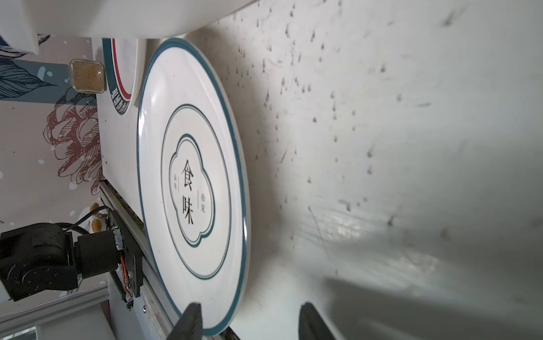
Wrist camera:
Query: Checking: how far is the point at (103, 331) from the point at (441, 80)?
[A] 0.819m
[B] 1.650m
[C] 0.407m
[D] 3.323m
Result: A
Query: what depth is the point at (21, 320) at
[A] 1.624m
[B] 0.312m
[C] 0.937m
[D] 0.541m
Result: D
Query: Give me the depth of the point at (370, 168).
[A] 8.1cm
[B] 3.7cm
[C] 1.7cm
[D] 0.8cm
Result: A
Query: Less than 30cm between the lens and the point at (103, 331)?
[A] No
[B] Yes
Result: A
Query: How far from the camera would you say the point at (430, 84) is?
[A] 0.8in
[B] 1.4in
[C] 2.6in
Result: C
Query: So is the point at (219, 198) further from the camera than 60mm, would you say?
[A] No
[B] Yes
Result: B
